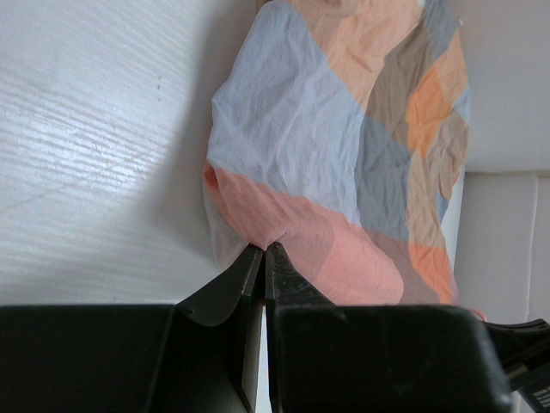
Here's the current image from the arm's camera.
<question>Let me know the depth of pixel (3, 213). Answer in cm.</question>
<answer>Looks like 11.3 centimetres.</answer>
<question>Looking at this photo, what's the depth of pixel (257, 31)? Answer in cm.</question>
<answer>It's 18.9 centimetres away.</answer>
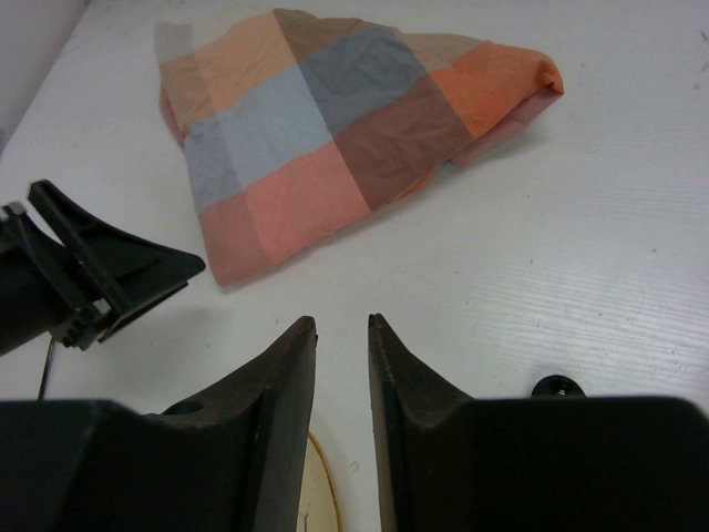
<question>Let me know the depth of pixel (137, 466). Answer in cm.</question>
<answer>Looks like 4.0 centimetres.</answer>
<question>Looking at this photo, what's the depth of pixel (674, 57)? Answer in cm.</question>
<answer>It's 37.5 centimetres away.</answer>
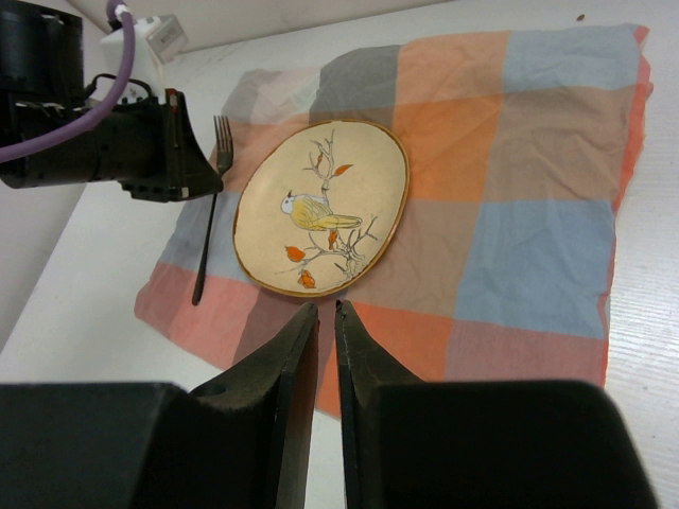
<question>Let me know the depth of pixel (534, 91). Answer in cm.</question>
<answer>Looks like 34.7 centimetres.</answer>
<question>Looking at this photo, what's the depth of pixel (311, 42)? Answer in cm.</question>
<answer>It's 56.0 centimetres away.</answer>
